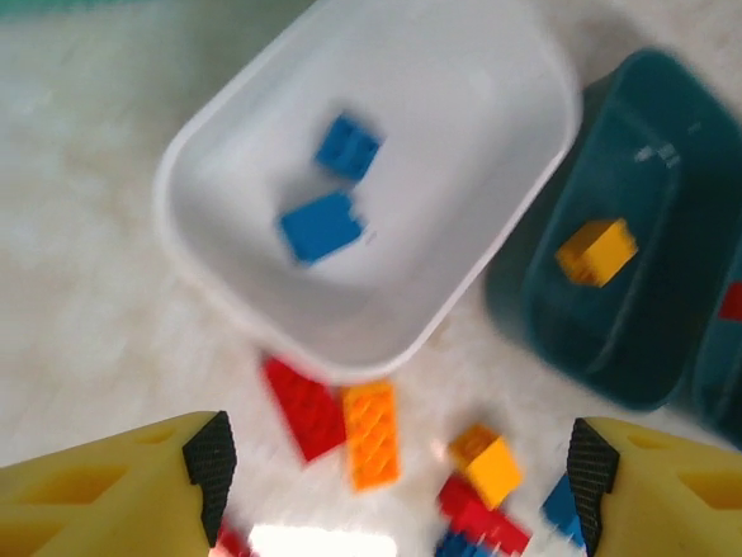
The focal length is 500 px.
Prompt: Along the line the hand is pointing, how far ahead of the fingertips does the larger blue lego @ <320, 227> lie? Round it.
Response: It's 19 cm.

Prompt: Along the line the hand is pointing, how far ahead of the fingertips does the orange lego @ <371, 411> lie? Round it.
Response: It's 17 cm.

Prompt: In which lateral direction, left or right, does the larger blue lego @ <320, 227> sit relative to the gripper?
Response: Left, that's it.

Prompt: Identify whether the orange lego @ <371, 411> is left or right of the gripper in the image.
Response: That's left.

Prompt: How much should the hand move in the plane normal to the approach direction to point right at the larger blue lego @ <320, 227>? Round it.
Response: Go 5 cm left and 4 cm down.

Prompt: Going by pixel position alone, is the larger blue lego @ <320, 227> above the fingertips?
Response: Yes.

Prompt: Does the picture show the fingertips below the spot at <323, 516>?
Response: No.

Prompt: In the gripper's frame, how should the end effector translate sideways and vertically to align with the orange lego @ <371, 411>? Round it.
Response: Shift 2 cm left and 15 cm down.

